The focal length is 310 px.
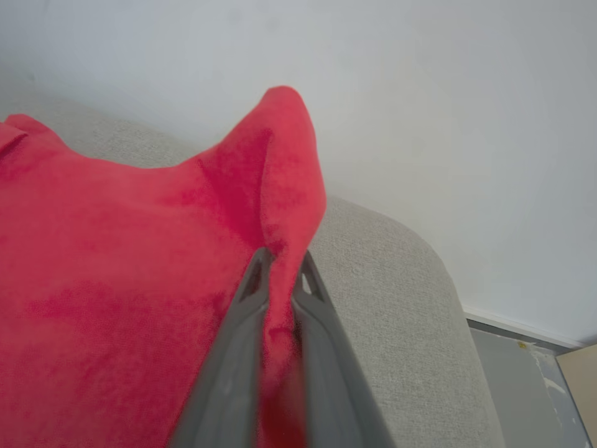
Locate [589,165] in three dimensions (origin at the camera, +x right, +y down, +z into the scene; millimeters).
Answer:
(378, -76, 397)

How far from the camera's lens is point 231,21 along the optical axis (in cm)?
31.3

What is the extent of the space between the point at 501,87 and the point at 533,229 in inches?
10.18

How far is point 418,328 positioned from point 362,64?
270 millimetres

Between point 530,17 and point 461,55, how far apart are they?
0.213 ft

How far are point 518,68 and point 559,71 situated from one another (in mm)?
45

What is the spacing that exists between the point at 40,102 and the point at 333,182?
12.68 inches

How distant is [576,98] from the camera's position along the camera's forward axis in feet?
1.118

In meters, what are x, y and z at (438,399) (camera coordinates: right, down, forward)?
(0.089, 0.110, 0.186)

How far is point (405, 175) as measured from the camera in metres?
0.423

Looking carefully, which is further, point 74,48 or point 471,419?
point 74,48

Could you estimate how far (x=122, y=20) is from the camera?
0.316 m

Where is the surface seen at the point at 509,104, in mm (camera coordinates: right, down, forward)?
(236, -133, 351)

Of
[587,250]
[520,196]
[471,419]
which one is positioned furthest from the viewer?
[587,250]

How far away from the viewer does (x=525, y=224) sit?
1.553ft

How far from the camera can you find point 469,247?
51.2 cm

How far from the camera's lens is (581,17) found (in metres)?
0.292

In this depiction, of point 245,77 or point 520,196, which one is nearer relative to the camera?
point 245,77

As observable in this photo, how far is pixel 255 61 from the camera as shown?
1.105 feet

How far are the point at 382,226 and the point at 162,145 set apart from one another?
20.2 centimetres

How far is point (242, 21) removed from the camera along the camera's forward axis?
0.314 m

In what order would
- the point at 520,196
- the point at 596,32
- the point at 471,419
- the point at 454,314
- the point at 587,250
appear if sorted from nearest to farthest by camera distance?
the point at 471,419 < the point at 454,314 < the point at 596,32 < the point at 520,196 < the point at 587,250

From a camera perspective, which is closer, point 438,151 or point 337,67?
point 337,67
